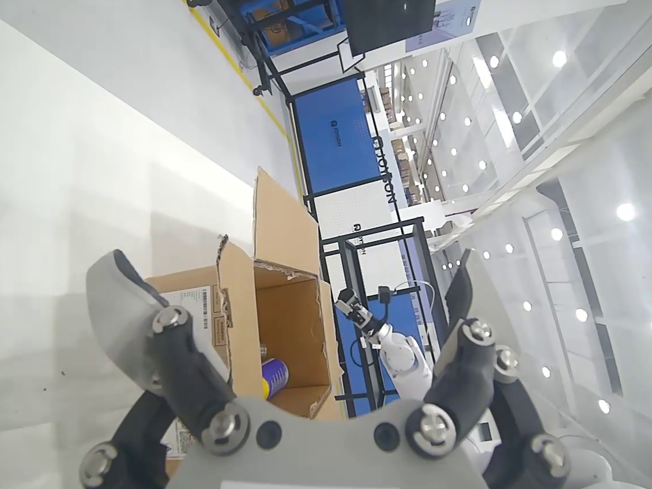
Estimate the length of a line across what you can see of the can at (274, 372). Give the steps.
Actual size ≈ 6.0 cm
Opposite edges: (274, 358), (276, 392)
Size in pixels = sqrt((276 - 274)^2 + (392 - 358)^2) = 34 px
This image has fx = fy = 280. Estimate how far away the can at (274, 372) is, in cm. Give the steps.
Depth = focal length * actual size / size in pixels = 280 * 6.0 / 34 = 49.4 cm
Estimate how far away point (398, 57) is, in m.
3.540
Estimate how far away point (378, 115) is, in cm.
366.3
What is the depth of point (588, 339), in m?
4.512
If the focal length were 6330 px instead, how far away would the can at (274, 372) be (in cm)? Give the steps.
Depth = focal length * actual size / size in pixels = 6330 * 6.0 / 34 = 1117.1 cm
